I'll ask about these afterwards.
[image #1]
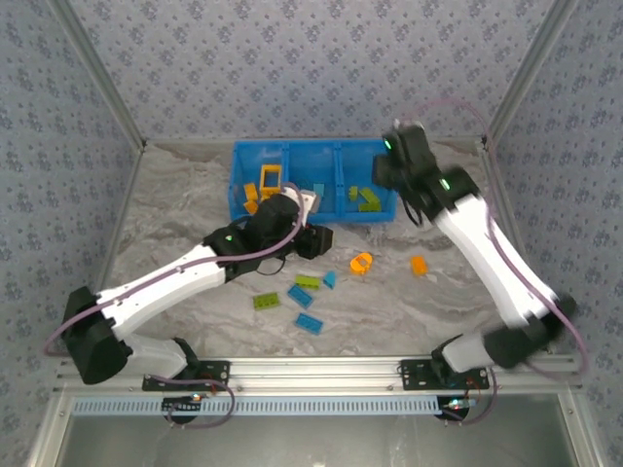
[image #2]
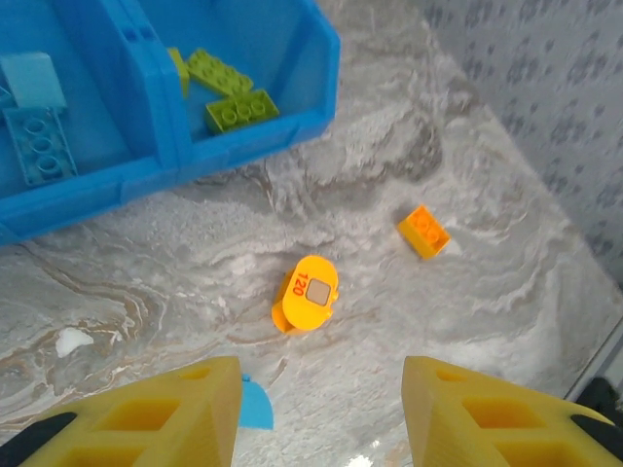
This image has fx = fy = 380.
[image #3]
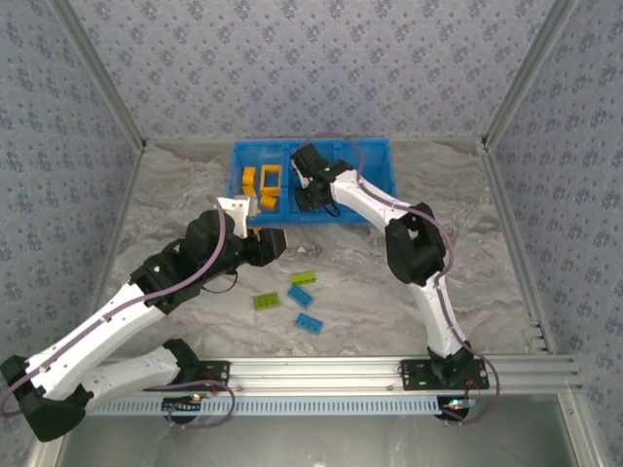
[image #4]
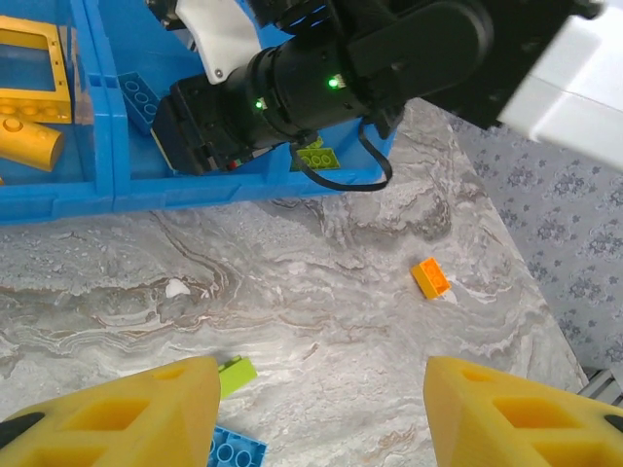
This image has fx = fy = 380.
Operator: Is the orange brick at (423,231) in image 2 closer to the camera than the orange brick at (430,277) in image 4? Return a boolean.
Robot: true
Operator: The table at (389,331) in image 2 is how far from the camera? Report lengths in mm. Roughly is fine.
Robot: 356 mm
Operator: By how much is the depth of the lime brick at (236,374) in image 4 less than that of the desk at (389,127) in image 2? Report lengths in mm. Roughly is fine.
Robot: 144 mm
